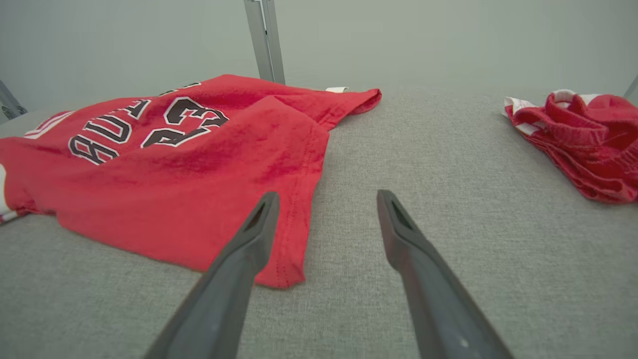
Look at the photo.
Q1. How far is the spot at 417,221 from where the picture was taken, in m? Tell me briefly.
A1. It's about 0.185 metres away.

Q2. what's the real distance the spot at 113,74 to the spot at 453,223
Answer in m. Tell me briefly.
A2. Roughly 1.019 metres in a straight line.

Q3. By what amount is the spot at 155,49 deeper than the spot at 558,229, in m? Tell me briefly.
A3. 0.522 metres farther.

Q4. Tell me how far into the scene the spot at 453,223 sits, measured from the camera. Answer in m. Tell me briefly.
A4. The camera is 0.183 metres from the spot at 453,223.

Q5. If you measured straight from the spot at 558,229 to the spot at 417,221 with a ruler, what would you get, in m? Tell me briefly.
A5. roughly 0.102 metres

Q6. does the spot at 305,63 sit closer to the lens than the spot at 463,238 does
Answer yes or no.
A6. no

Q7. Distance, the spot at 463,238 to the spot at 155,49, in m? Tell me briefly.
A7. Approximately 0.884 metres.

